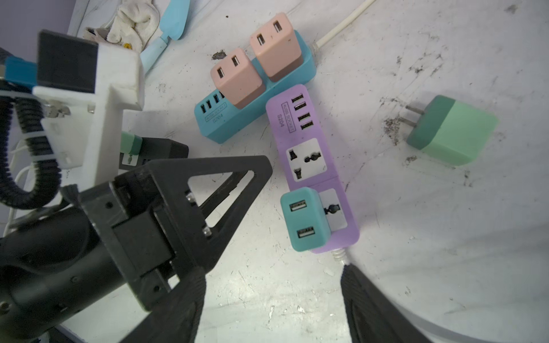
Which is nearer to bumping into the bottom border of the picture: the green plug at pixel (452, 131) or the teal plug at pixel (309, 232)?
The teal plug.

Reading the image from its top edge downward, does the teal plug at pixel (309, 232) come after the purple socket strip?
Yes.

Would it be wrong to deny that the purple socket strip is to the left of the green plug at pixel (452, 131), from the camera's perspective?
Yes.

Numbering the items starting from the image's right edge, which gets number 1, the purple socket strip or the green plug at pixel (452, 131)?
The green plug.

If a flash went off at the camera, which object would its light reach last, the purple socket strip or the teal plug at pixel (309, 232)?
The purple socket strip.

